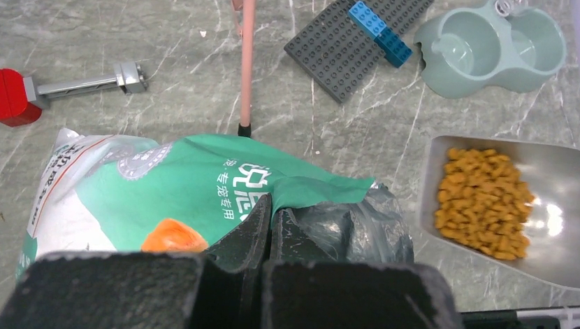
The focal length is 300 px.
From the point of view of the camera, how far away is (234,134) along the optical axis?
457 mm

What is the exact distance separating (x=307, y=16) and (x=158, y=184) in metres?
0.441

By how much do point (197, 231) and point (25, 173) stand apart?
0.365 m

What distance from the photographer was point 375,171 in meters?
0.502

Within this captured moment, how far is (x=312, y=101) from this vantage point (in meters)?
0.496

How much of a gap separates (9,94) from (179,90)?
20.1 cm

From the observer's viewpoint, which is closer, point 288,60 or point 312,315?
point 312,315

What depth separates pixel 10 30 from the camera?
1.348 feet

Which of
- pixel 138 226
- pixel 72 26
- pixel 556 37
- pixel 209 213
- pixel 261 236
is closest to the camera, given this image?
pixel 261 236

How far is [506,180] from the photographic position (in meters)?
0.179

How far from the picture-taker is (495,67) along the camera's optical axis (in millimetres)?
528

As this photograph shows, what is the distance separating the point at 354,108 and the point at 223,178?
390 mm

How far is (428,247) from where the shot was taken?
1.647 ft

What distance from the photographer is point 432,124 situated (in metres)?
0.541

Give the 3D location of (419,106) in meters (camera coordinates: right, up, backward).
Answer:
(0.232, 0.103, -0.541)

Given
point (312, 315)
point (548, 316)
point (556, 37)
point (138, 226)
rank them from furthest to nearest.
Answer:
point (556, 37)
point (548, 316)
point (138, 226)
point (312, 315)

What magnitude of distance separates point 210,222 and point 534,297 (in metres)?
0.641

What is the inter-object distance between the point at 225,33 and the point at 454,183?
425mm

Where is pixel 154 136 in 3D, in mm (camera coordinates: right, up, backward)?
(-194, 40, -431)

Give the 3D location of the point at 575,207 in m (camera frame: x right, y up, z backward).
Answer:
(0.178, -0.027, -0.187)

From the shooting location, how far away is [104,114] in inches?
16.56

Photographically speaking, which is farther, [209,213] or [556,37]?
[556,37]

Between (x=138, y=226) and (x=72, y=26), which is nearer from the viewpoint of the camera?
(x=138, y=226)
